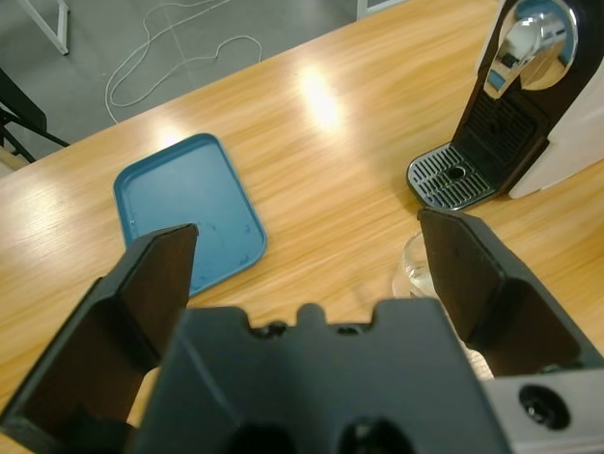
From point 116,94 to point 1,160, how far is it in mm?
1080

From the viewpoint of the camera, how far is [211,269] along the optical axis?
35.6cm

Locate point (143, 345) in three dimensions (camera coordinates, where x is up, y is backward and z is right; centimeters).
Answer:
(-3.4, -8.1, -4.6)

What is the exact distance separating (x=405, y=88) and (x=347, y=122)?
10.6 centimetres

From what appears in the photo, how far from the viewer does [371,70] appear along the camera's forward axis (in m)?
0.47

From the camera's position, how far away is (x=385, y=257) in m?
0.33

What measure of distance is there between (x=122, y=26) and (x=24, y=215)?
240.9 cm

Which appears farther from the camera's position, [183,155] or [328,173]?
[183,155]

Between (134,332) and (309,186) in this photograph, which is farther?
(309,186)

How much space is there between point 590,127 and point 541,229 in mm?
118

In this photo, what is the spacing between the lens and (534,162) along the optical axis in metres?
0.28

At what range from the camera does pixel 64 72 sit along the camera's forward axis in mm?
2020

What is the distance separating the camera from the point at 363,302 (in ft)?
1.02

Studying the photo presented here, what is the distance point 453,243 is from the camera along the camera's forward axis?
0.311ft

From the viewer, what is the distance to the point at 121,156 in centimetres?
46.7

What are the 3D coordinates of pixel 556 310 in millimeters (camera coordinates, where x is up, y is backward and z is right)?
(-19, -61, 57)

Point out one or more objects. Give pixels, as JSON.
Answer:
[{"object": "glass", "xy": [412, 275]}]

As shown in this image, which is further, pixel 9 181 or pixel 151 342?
pixel 9 181
